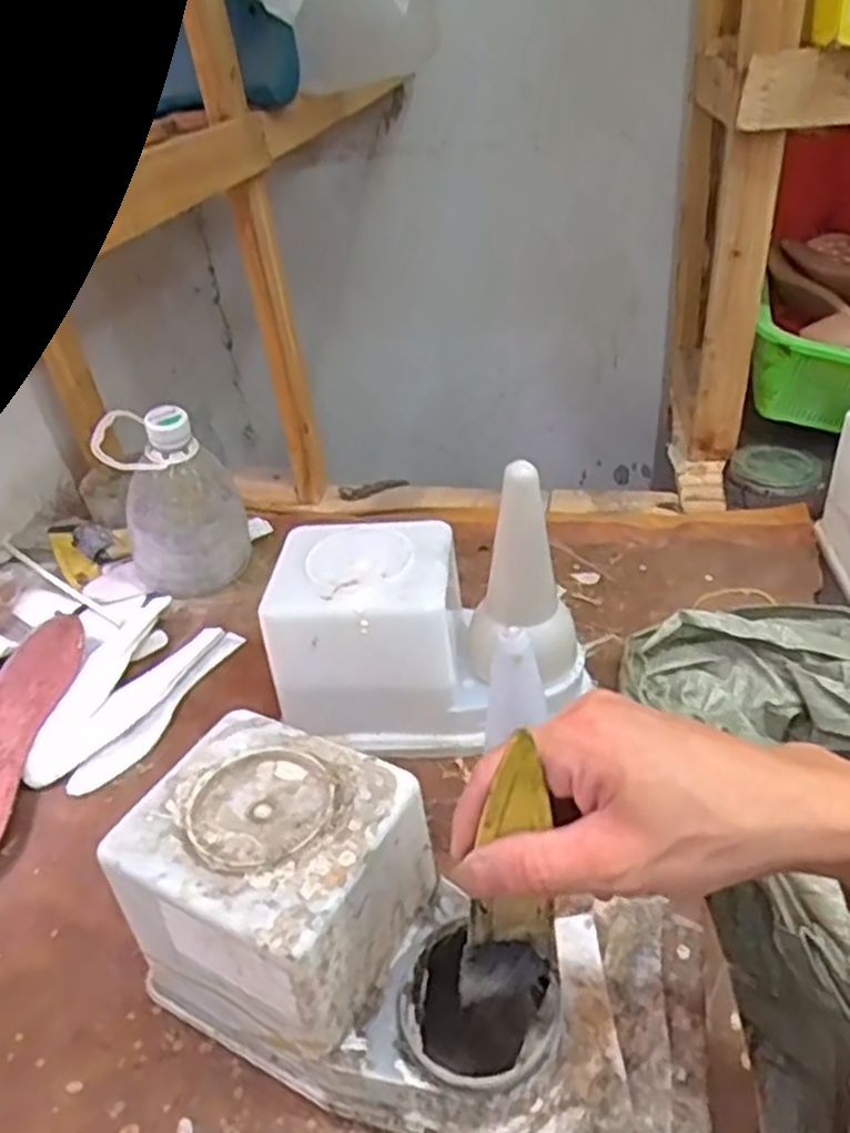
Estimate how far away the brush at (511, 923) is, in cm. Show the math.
Opposite edges: (526, 729), (502, 999)
Physical span across the line of sight ~ 10.2 cm
Span in pixels = sqrt((526 - 502)**2 + (999 - 729)**2) = 271 px
Focal length ~ 830 px
Distance from the camera = focal length * physical span / span in pixels = 830 * 10.2 / 271 = 31.2 cm
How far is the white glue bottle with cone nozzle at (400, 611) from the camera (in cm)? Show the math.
Opposite edges: (273, 687), (569, 609)
Physical span across the line of sight ~ 19.4 cm
Span in pixels = sqrt((569 - 273)**2 + (687 - 609)**2) = 306 px
Distance from the camera = focal length * physical span / span in pixels = 830 * 19.4 / 306 = 52.6 cm
